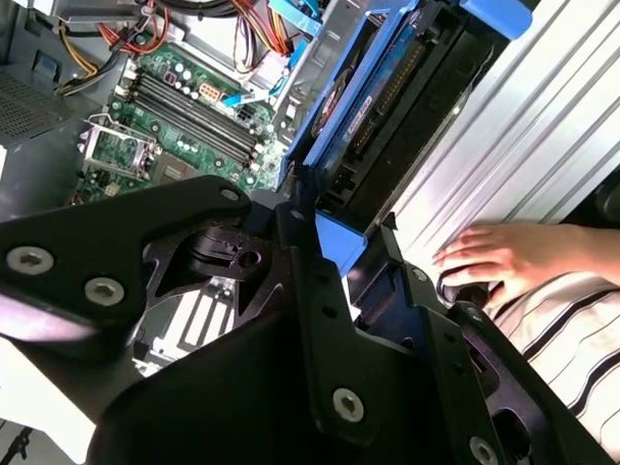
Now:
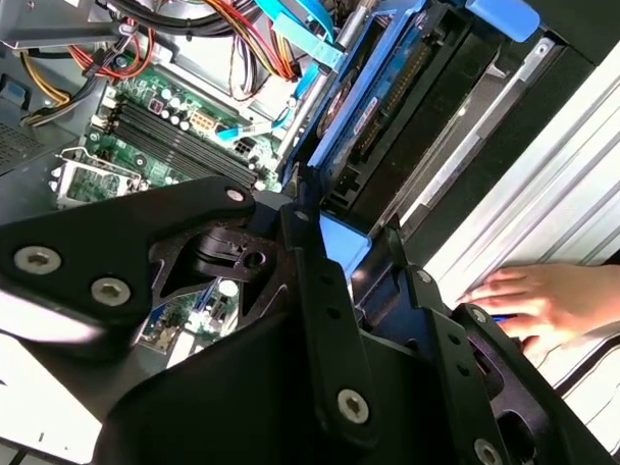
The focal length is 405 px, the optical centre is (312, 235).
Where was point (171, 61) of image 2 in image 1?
[183, 40]
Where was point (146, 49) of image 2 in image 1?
[162, 29]
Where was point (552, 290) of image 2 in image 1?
[514, 242]
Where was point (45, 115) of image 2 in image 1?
[75, 86]
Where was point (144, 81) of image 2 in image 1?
[160, 56]
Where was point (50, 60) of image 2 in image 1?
[79, 38]
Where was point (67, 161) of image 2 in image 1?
[94, 125]
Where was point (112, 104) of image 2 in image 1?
[133, 76]
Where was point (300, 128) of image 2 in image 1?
[291, 86]
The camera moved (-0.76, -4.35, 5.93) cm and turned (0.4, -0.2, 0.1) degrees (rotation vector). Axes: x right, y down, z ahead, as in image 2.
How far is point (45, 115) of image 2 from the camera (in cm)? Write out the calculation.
Match in image 1: (75, 86)
Lens distortion: small
Corrected for the turn = (75, 86) rotated by (-0.4, 0.2, -0.1) degrees = (77, 90)
Disparity in x = 77 - 45 = 32 px
Pixels from centre = 77 - 312 = -235 px
Depth = (focal length · move right - pixels from centre · move ahead) / disparity = (405 · (-0.76) - (-235) · 5.93) / 32 = (-307.8 - (-1393.55)) / 32 = 1085.75 / 32 = 33.9 cm
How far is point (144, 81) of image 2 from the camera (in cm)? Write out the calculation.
Match in image 1: (160, 56)
Lens distortion: small
Corrected for the turn = (160, 56) rotated by (-0.4, 0.2, -0.1) degrees = (162, 60)
Disparity in y = 60 - 81 = -21 px
Pixels from centre = 60 - 235 = -175 px
Depth = (focal length · move down - pixels from centre · move ahead) / disparity = (405 · (-4.35) - (-175) · 5.93) / (-21) = (-1761.75 - (-1037.75)) / (-21) = -724 / (-21) = 34.5 cm
